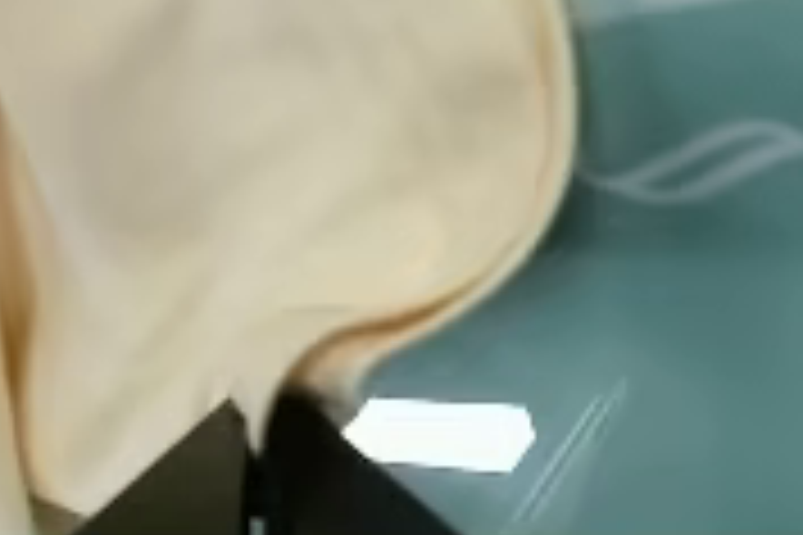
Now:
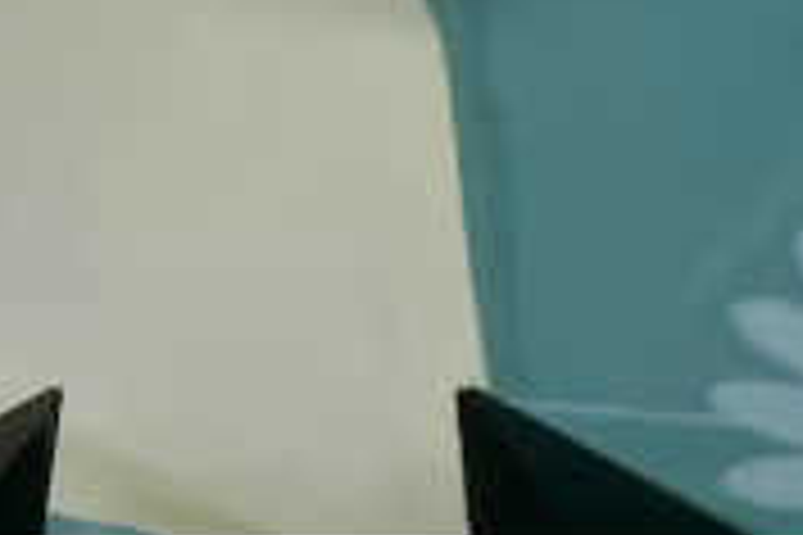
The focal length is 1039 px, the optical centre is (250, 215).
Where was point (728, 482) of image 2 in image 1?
out of view
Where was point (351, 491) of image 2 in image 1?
out of view
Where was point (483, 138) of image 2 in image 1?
out of view
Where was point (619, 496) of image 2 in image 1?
on the gripper
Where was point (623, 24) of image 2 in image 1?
out of view
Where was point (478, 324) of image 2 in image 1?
out of view
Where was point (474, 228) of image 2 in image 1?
out of view
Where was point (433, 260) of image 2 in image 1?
out of view
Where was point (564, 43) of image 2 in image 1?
out of view
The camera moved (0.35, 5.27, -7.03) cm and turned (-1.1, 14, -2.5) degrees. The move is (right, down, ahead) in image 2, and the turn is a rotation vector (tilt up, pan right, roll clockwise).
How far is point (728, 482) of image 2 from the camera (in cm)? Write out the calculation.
In image 1: out of view, so can't triangulate
Estimated depth ~ 23.7 cm
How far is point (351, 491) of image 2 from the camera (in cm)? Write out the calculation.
In image 1: out of view, so can't triangulate
Estimated depth ~ 29.0 cm
